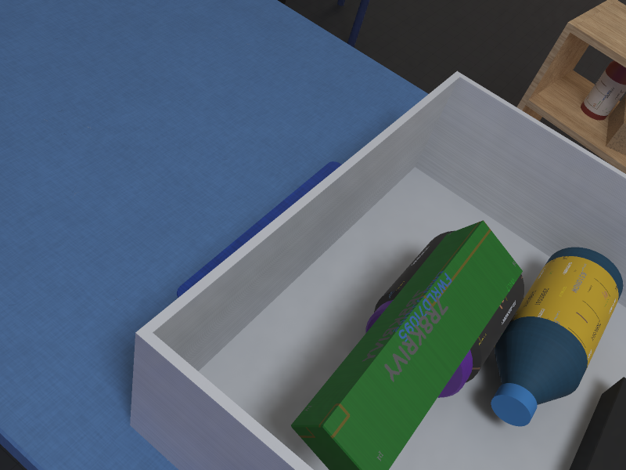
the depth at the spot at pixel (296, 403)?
46.5 cm.
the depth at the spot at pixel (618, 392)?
50.2 cm.
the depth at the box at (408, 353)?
36.7 cm.
